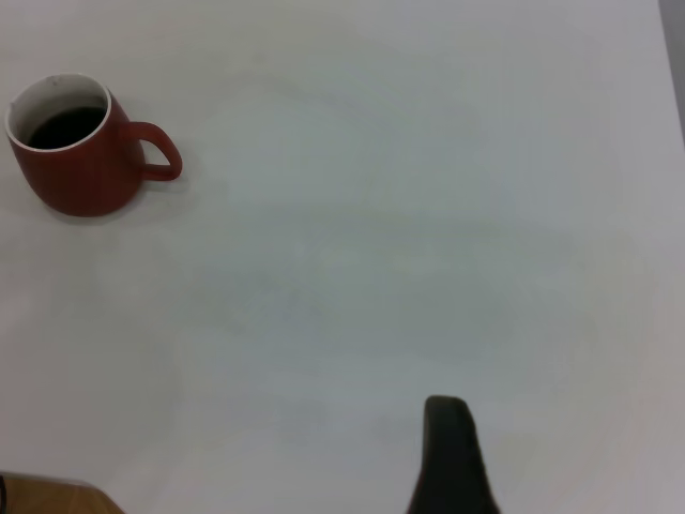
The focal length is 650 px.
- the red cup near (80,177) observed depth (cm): 51.2
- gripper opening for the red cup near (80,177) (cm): 9.2
